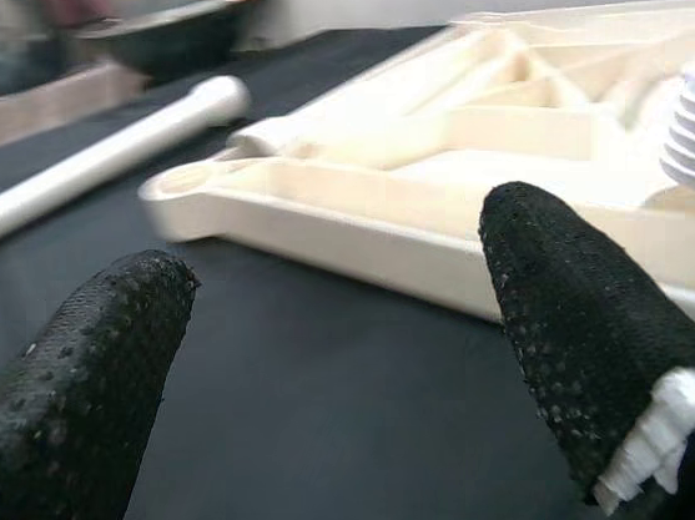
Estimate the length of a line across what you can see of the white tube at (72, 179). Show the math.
Actual span ≈ 3.2 cm
Edges: (63, 161), (79, 193)
Span in pixels = √((79 - 63)² + (193 - 161)²) = 36 px
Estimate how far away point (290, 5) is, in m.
1.015
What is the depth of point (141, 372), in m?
0.076
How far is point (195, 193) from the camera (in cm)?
33.1
